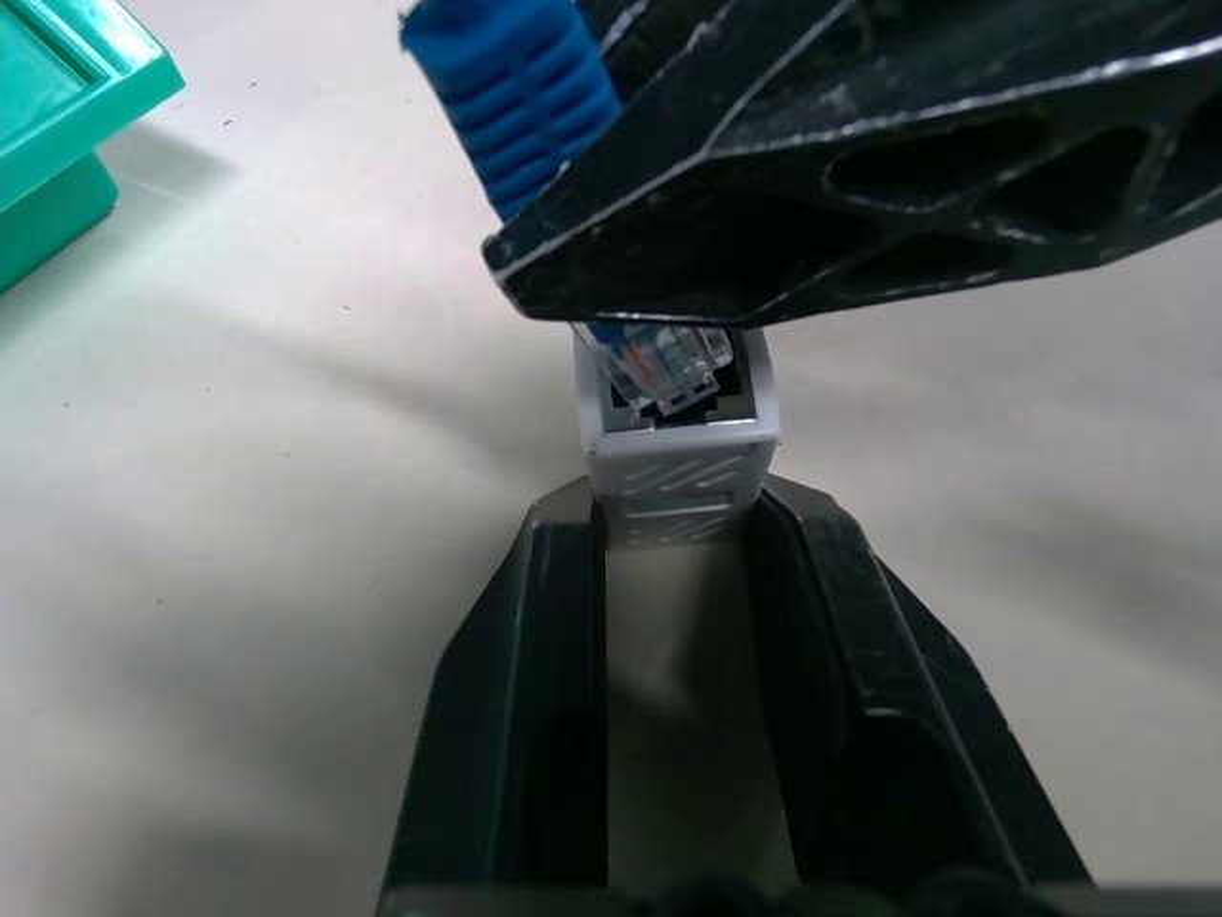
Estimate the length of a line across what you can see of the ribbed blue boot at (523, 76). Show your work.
Real size ≈ 1.2 cm
Edges: (449, 119), (592, 38)
Size in pixels = √((592 − 449)² + (119 − 38)²) = 164 px
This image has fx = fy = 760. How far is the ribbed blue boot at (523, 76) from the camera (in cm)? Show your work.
Distance = focal length × real size ÷ size in pixels = 760 × 1.2 ÷ 164 = 5.6 cm
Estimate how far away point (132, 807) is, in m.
0.090
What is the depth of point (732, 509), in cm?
8.9
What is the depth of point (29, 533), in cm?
11.4
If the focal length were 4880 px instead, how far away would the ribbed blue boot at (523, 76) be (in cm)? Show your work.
Distance = focal length × real size ÷ size in pixels = 4880 × 1.2 ÷ 164 = 35.7 cm
